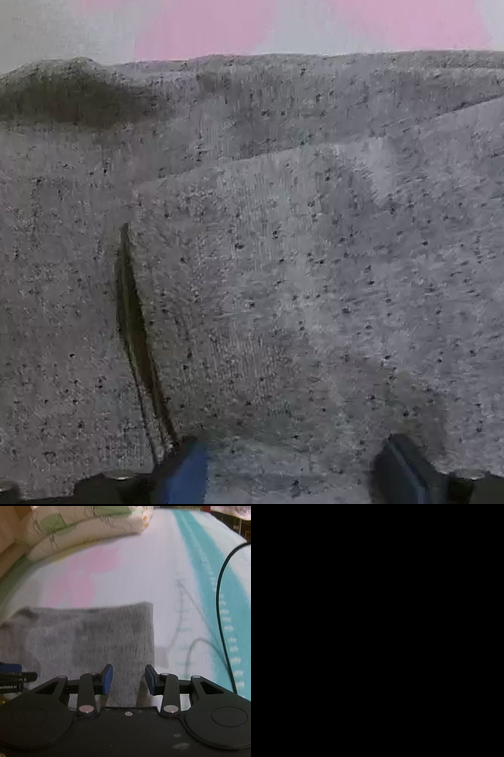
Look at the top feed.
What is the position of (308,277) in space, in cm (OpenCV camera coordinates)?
(1.6, 0.7, 16.0)

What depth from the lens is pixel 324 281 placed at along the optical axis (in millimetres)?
159

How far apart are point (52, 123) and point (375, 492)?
0.557ft

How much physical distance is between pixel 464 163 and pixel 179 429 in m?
0.120

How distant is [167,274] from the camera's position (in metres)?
0.166

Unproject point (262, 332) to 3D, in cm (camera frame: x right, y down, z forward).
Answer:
(0.3, 2.2, 15.3)

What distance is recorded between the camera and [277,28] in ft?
0.791

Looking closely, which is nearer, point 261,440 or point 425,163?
point 261,440

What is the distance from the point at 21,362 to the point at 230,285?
0.236 feet

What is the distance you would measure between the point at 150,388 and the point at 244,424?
33 millimetres

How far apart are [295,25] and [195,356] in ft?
0.524

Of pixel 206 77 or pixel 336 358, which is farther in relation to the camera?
pixel 206 77

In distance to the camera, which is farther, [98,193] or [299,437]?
[98,193]

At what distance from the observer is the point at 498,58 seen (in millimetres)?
204

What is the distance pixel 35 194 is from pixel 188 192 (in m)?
0.058

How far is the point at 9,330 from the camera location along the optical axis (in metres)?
0.172

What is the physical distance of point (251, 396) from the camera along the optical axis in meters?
0.145

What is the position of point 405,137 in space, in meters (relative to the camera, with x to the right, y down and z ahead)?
(0.050, -0.039, 0.183)

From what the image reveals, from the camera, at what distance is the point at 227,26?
24.7 cm

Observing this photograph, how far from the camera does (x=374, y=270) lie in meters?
0.160

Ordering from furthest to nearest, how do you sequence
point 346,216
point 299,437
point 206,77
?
1. point 206,77
2. point 346,216
3. point 299,437

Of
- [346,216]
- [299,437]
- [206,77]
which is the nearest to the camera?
[299,437]

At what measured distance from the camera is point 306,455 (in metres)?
0.137
